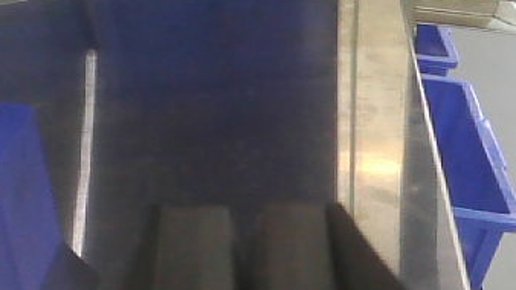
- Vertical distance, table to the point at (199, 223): 6 inches.
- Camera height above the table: 9 inches.
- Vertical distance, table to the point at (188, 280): 6 inches.
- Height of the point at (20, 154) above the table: 3 inches.
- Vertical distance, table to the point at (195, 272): 6 inches.
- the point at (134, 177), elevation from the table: 0 inches.
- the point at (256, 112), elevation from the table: 0 inches.
